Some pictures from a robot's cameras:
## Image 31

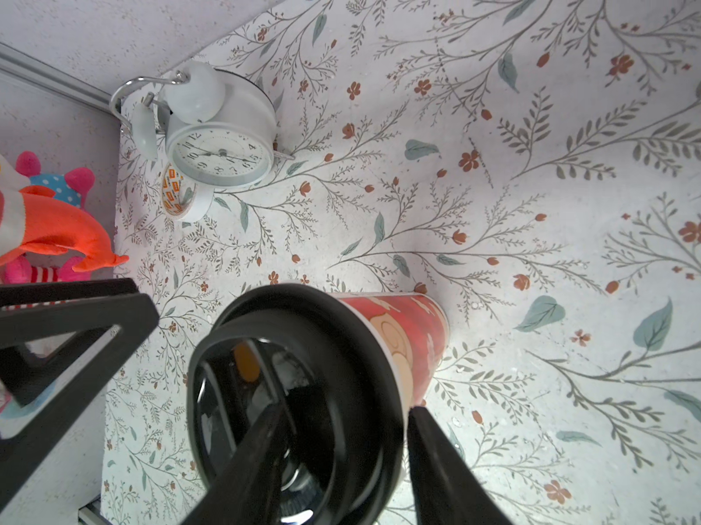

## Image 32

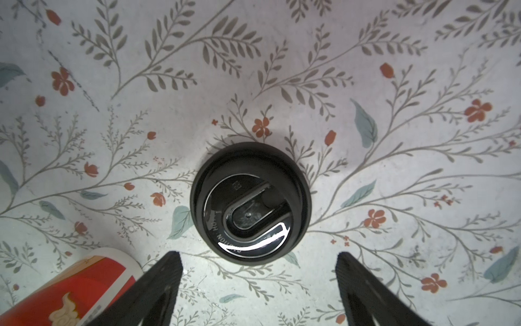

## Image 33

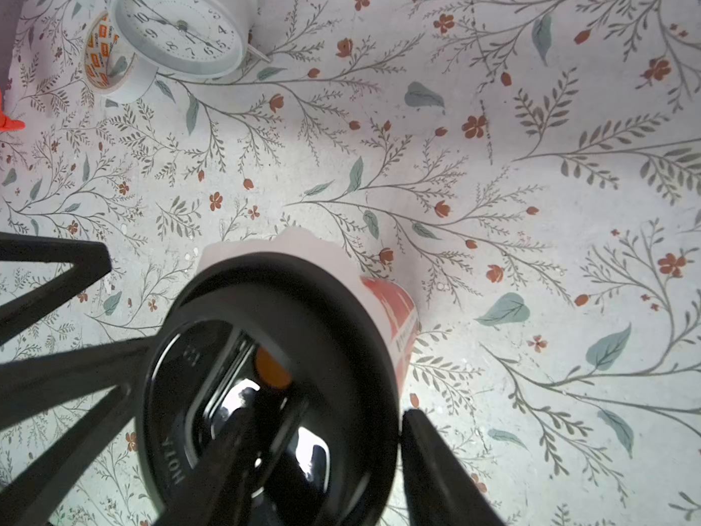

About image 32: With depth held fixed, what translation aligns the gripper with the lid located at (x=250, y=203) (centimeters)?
0.6 centimetres left and 0.7 centimetres up, then it's aligned.
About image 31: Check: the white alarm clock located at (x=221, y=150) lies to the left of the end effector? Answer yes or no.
Yes
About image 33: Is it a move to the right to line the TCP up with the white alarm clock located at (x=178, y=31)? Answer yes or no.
No
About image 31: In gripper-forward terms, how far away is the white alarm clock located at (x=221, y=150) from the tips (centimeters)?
Around 25.8 centimetres forward.
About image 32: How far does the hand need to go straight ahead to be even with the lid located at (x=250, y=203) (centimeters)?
Estimated 3.7 centimetres.
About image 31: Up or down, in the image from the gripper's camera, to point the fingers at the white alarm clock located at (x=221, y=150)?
Camera frame says up.
